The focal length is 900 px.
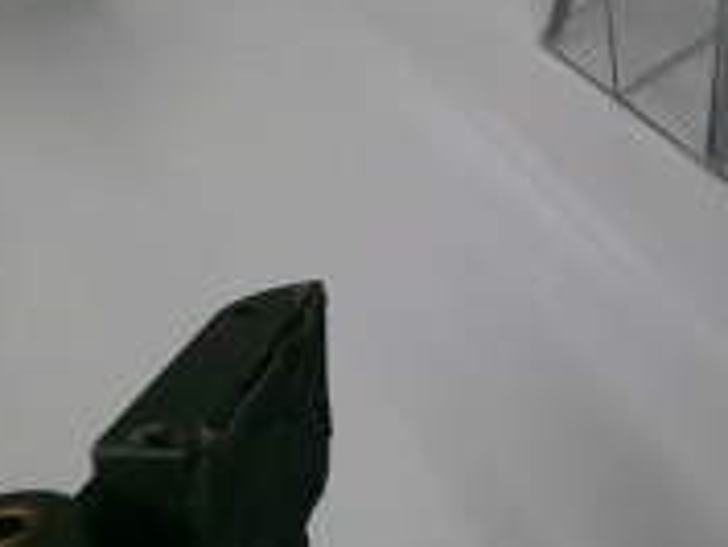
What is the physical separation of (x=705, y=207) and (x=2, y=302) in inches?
8.09

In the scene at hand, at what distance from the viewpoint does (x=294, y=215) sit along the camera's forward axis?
0.269 metres

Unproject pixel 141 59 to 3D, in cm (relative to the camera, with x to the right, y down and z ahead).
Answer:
(-7.8, -7.7, 34.0)

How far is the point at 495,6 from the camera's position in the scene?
30.1 centimetres

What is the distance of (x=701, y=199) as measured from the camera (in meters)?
0.228

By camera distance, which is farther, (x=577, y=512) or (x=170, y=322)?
(x=170, y=322)

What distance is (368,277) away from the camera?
0.809ft

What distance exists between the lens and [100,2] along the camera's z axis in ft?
1.218

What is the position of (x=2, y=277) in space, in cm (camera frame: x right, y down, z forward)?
(-10.7, 0.1, 29.2)

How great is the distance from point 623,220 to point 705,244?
2.3 centimetres

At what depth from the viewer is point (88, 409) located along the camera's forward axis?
250 millimetres

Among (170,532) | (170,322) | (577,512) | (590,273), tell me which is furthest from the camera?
(170,322)

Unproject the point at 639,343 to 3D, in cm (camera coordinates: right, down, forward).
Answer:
(6.6, 1.7, 20.8)

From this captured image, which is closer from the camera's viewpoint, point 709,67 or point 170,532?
point 170,532

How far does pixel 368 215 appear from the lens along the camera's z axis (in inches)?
10.26

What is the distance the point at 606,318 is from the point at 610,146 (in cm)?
5.9

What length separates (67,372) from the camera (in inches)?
10.22

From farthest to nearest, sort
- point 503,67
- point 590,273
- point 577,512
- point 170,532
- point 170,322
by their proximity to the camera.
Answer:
point 503,67 > point 170,322 > point 590,273 > point 577,512 > point 170,532

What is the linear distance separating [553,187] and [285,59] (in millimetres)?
116

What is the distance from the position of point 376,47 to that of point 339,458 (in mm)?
150

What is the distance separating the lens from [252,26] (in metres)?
0.333

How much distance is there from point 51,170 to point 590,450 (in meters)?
0.207
